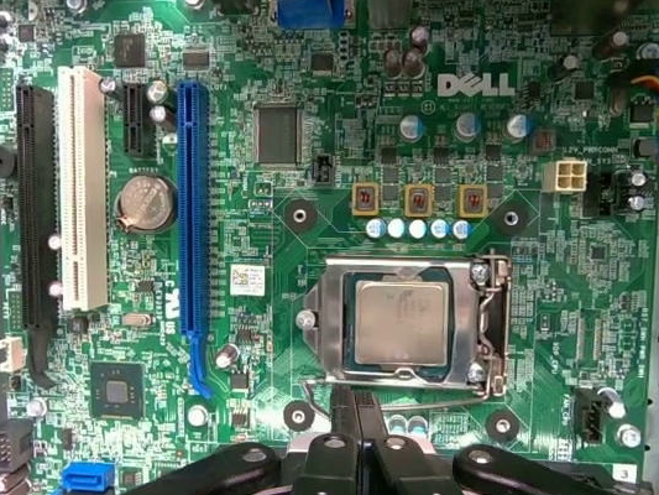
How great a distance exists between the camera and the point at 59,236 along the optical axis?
0.179 meters

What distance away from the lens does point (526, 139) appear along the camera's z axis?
0.172 m

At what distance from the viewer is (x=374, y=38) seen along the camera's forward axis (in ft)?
0.575

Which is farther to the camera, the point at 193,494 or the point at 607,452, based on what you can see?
the point at 607,452

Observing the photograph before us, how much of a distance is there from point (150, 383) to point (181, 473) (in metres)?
0.102

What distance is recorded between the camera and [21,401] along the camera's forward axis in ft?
0.648

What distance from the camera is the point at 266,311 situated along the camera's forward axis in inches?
7.28

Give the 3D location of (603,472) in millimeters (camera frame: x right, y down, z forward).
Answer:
(98, 80, 171)

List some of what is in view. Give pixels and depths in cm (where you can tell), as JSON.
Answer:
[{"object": "thin lever wire", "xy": [438, 406]}, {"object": "cpu", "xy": [402, 323], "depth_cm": 17.4}]

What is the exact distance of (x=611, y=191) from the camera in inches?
6.52

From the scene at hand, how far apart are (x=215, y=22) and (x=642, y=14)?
0.489 feet

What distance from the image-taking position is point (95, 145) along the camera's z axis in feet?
0.593

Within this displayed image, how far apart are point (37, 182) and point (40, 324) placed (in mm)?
53

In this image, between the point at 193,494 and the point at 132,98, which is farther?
the point at 132,98

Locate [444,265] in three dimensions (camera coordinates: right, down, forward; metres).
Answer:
(0.041, 0.006, 0.173)

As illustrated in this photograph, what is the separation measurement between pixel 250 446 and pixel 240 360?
0.077m

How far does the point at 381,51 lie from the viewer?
175 millimetres
